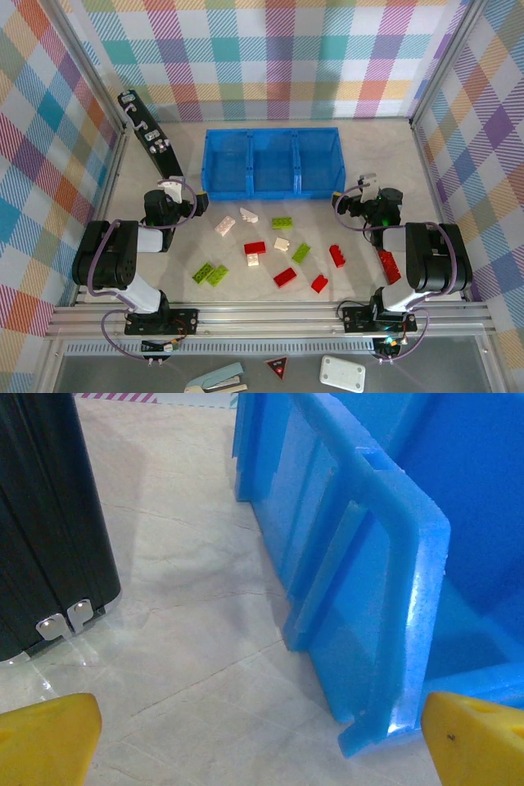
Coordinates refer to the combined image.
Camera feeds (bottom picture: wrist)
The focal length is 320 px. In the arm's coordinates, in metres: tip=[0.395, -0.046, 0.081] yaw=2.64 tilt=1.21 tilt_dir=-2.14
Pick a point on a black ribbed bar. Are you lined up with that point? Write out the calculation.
Black ribbed bar: at (48, 515)
Spot straight below the gripper: (235, 768)
Error right in the picture ≈ -0.075 m
Error up in the picture ≈ 0.055 m
Picture right, in the arm's axes = (cos(yaw), sin(yaw)) = (cos(2.64), sin(2.64)) = (-0.877, 0.481)
Picture up, in the arm's axes = (-sin(yaw), cos(yaw)) = (-0.481, -0.877)
Move = error right × picture right + error up × picture up = -0.075 × (-0.877, 0.481) + 0.055 × (-0.481, -0.877) = (0.039, -0.084) m
Target = tip + move = (0.395, -0.046) + (0.039, -0.084) = (0.434, -0.130) m
Distance to move = √(0.039² + (-0.084)²) = 0.093 m
Lined up (within 0.02 m)? 0.093 ≥ 0.02, so no
